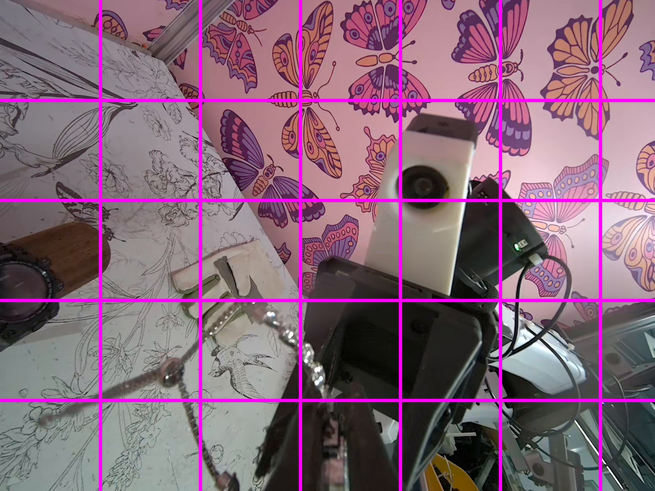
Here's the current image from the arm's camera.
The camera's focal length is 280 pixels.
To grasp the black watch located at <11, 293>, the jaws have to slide left.
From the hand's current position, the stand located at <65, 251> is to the left.
